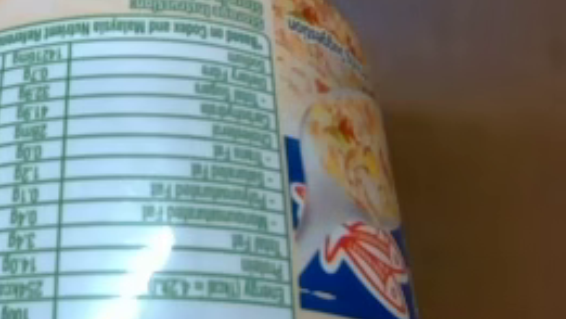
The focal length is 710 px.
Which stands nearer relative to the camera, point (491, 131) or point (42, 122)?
point (42, 122)

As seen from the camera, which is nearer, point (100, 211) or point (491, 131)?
point (100, 211)

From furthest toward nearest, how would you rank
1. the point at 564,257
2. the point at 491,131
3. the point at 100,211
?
the point at 564,257, the point at 491,131, the point at 100,211

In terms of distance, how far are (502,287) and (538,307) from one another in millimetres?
14

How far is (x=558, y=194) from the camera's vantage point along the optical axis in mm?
229

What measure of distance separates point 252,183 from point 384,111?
0.156 m

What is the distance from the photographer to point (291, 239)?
7.3 cm

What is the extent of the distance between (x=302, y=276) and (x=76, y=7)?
0.038 metres

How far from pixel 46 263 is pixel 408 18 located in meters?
0.156

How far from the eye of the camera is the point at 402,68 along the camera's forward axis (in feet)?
0.696

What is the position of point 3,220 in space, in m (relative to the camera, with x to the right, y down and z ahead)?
(-0.028, 0.006, 0.066)

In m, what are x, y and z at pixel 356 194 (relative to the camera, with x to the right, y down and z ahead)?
(0.008, 0.004, 0.082)

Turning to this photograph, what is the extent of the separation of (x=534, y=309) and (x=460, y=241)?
3.8 cm

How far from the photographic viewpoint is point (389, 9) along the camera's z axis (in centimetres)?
20.1

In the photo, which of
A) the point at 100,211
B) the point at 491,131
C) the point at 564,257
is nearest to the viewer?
the point at 100,211

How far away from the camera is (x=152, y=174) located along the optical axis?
0.225 feet

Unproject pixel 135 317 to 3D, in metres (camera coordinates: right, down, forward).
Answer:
(-0.013, 0.014, 0.063)

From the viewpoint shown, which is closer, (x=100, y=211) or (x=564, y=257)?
(x=100, y=211)

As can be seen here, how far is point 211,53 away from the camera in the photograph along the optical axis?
3.04 inches

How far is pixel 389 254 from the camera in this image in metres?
0.083

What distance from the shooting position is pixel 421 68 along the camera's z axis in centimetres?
21.1

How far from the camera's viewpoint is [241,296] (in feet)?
0.221
